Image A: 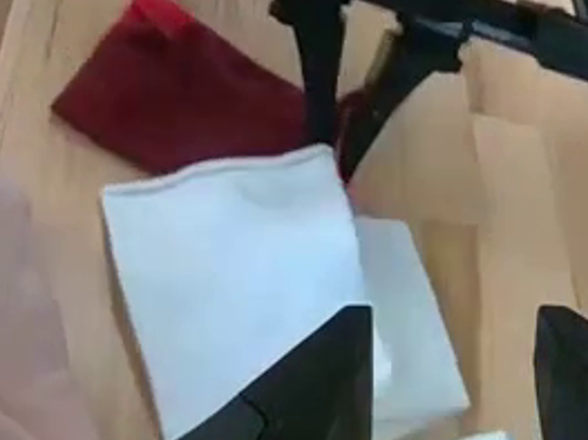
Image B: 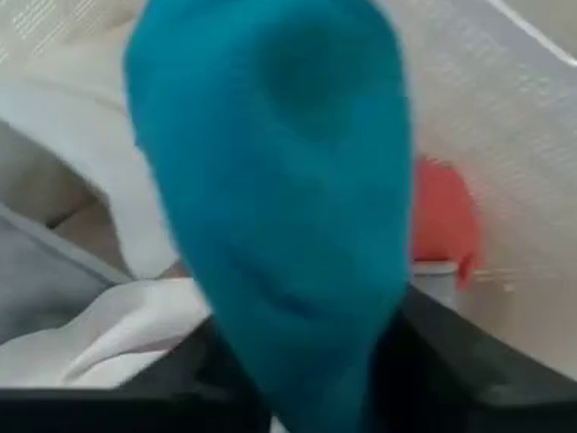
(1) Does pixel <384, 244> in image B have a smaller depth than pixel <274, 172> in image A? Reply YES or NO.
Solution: YES
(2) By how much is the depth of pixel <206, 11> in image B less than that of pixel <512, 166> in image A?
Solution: 29.8 cm
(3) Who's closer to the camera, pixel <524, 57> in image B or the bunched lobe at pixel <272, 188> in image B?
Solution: the bunched lobe at pixel <272, 188> in image B
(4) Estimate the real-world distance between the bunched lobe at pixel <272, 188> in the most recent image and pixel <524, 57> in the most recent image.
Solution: 12.5 cm
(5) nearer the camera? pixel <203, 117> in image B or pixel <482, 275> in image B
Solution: pixel <203, 117> in image B
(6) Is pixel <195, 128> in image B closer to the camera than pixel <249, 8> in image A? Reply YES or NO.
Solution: YES
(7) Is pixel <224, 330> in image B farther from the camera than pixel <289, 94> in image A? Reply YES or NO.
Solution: NO
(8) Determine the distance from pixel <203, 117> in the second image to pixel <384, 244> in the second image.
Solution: 3.4 cm
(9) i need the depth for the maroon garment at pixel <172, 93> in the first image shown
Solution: 31.6 cm
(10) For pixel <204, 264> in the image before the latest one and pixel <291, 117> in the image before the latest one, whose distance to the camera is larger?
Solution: pixel <291, 117> in the image before the latest one
